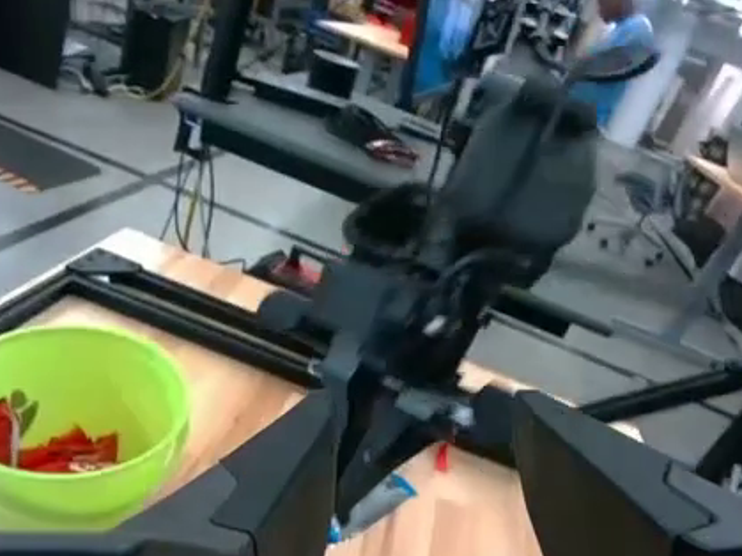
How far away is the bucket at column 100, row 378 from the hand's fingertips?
15.7 inches
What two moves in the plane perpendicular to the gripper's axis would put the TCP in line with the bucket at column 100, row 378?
left: 8.8 inches / down: 5.6 inches
